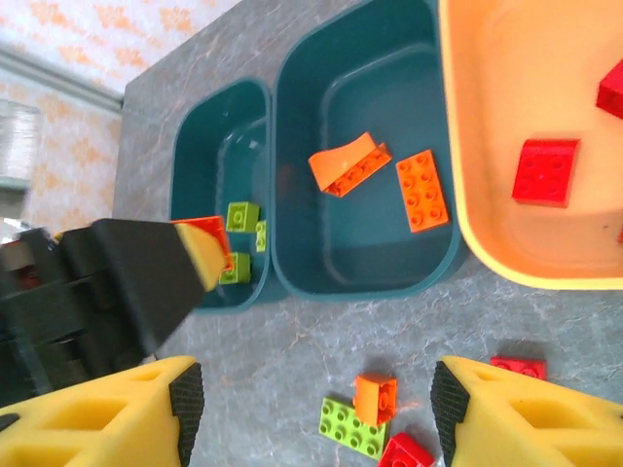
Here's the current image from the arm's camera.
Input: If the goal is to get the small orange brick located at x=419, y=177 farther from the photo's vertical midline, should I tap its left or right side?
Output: Left
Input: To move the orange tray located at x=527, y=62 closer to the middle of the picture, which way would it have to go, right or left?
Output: Left
